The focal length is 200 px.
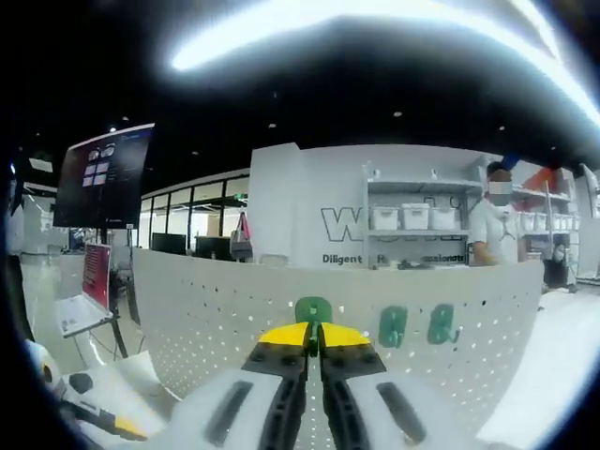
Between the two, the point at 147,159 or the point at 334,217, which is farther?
the point at 147,159

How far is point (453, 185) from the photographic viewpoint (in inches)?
74.13

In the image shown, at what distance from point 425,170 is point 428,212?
0.841 metres

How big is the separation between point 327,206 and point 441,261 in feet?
5.483

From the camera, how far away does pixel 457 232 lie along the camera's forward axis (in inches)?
69.12

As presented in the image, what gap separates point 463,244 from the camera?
2.010 meters

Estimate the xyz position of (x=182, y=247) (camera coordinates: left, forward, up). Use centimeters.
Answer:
(179.3, 233.8, -24.9)

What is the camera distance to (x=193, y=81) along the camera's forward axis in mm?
1486

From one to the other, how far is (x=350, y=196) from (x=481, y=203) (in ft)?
6.428

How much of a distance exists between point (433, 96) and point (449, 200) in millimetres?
1373

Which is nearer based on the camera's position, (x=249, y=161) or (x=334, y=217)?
(x=334, y=217)

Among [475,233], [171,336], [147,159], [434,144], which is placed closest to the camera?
[171,336]

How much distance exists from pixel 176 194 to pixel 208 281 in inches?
213.57

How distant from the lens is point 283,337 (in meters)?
0.084

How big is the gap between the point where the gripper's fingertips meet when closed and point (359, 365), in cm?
6.7

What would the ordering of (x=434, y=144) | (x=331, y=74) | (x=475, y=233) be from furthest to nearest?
(x=434, y=144) → (x=475, y=233) → (x=331, y=74)

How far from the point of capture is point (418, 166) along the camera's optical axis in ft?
7.671

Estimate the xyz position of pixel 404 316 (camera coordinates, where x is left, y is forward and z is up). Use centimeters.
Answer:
(-8.9, 16.2, -8.3)

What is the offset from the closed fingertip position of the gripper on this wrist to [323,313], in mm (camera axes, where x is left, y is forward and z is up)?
(2, 3, -3)

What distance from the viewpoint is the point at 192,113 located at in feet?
6.623

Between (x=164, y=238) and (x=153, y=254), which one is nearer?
(x=153, y=254)

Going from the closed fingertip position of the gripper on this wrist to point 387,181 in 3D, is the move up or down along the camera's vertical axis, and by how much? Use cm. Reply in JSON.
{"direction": "up", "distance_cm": 58.1}

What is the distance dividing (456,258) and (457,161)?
4.509 ft

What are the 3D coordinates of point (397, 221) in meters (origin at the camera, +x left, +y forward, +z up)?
(-0.915, 1.957, 0.088)

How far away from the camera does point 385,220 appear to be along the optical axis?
1.976 metres

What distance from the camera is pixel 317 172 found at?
2.741 meters

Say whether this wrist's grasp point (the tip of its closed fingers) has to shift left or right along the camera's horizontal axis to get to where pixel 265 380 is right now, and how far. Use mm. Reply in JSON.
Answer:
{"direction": "left", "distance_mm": 26}
